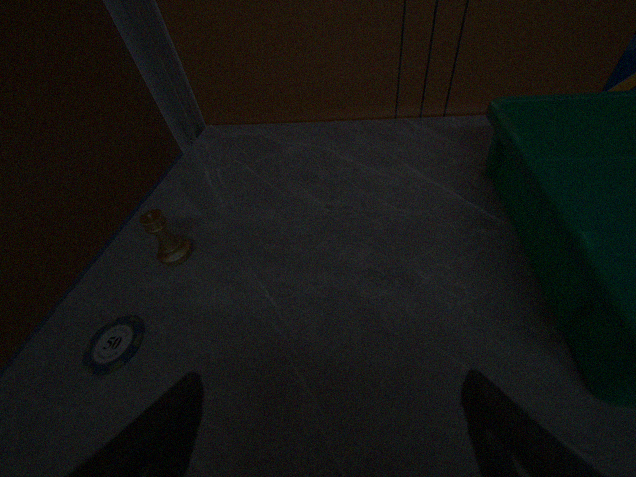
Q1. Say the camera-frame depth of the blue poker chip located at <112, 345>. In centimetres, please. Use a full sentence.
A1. The blue poker chip located at <112, 345> sits 20.4 cm from the camera.

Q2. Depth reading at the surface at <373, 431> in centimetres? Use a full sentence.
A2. Seen from the camera, the surface at <373, 431> lies at a depth of 14.8 cm.

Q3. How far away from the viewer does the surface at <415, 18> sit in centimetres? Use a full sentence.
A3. The estimated depth of the surface at <415, 18> from the camera is 32.7 cm.

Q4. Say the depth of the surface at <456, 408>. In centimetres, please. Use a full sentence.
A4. By my estimate, the surface at <456, 408> is 14.8 cm from the camera.

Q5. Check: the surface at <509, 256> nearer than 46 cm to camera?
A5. yes

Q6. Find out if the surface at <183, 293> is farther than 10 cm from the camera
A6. yes

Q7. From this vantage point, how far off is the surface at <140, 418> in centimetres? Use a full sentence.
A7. The distance from the camera to the surface at <140, 418> is 7.4 cm.

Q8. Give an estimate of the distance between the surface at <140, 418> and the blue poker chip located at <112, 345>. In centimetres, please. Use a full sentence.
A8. In the real scene, the surface at <140, 418> and the blue poker chip located at <112, 345> are separated by 16.7 cm, point to point.

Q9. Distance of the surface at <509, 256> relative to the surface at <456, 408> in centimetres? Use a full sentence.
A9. Taking depth into account, the surface at <456, 408> and the surface at <509, 256> are 12.2 cm apart.

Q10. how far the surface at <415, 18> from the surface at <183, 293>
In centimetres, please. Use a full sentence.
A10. The Euclidean distance from the surface at <415, 18> to the surface at <183, 293> measures 39.5 cm.

